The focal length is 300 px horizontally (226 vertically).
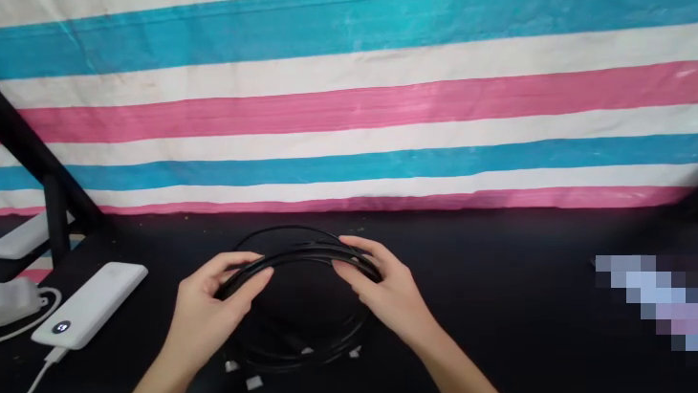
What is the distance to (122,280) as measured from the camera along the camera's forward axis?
0.39 m

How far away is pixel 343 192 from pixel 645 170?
20.11 inches

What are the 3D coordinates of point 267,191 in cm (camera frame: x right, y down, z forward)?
(-15.8, -1.4, 55.5)

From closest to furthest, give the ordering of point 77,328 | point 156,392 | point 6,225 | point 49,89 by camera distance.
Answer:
point 156,392, point 77,328, point 49,89, point 6,225

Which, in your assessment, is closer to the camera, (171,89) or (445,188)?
(171,89)

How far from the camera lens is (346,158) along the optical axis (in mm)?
490

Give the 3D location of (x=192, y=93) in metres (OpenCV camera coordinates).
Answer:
(-0.212, -0.185, 0.375)

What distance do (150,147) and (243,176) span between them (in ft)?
0.53

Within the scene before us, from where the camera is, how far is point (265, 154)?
0.46 m

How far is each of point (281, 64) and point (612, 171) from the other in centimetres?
60.5

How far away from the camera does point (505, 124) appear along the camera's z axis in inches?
18.82

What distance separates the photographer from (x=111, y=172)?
465 mm

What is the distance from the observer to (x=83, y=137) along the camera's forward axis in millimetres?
409

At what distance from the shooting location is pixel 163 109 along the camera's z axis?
389 millimetres

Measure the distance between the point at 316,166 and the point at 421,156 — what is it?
6.69 inches

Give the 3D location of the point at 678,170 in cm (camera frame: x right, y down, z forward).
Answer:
(54.4, -5.7, 61.4)

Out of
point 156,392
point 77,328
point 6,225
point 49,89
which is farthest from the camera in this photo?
point 6,225

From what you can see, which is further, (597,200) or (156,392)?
(597,200)

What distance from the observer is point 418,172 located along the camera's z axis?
54.3 centimetres

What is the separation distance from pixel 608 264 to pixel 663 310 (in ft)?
0.29

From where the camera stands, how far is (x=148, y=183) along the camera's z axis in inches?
19.29

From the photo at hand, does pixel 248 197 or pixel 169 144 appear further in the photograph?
pixel 248 197

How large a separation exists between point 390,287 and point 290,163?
0.30 meters
